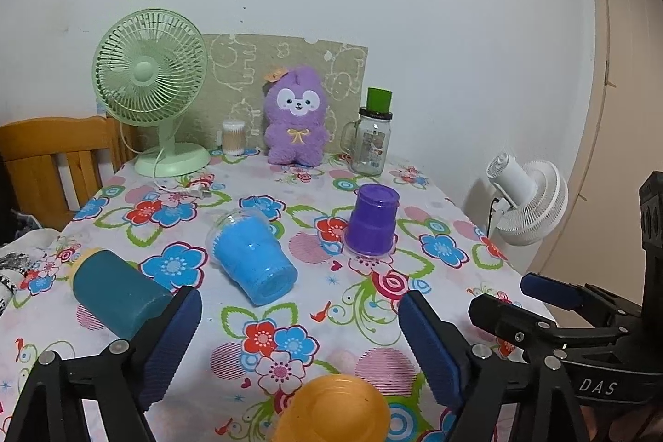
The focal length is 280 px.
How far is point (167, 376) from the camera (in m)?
0.076
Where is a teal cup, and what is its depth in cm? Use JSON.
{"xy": [118, 291], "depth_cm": 19.9}
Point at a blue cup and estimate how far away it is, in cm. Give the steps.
Position in the image: (251, 259)
Endpoints: (226, 274), (277, 239)
Size in pixels = √((277 − 226)² + (274 − 239)²) = 62 px
True size ≈ 6.1 cm
Distance = focal length × true size ÷ size in pixels = 280 × 6.1 ÷ 62 = 27.5 cm
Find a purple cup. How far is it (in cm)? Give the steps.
Position in the image: (372, 221)
Endpoints: (364, 256), (383, 185)
Size in pixels = √((383 − 364)² + (256 − 185)²) = 73 px
True size ≈ 9.4 cm
Distance = focal length × true size ÷ size in pixels = 280 × 9.4 ÷ 73 = 36.1 cm
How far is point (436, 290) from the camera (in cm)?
30.6
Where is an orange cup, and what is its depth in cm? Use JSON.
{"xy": [329, 433], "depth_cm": 10.5}
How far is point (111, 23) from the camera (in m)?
0.463
